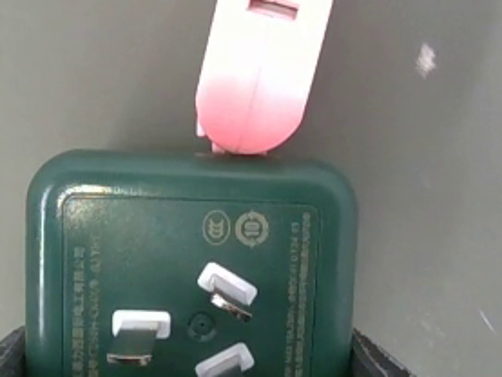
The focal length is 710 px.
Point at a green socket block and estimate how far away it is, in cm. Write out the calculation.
Position in the image: (125, 225)
Opposite edges: (28, 308), (350, 319)
Size in pixels = sqrt((350 - 28)^2 + (319 - 308)^2) = 322 px
True size ≈ 5.5 cm
Depth = focal length * true size / size in pixels = 710 * 5.5 / 322 = 12.1 cm
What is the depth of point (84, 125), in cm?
17.7
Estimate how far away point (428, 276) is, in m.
0.18
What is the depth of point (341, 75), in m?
0.17
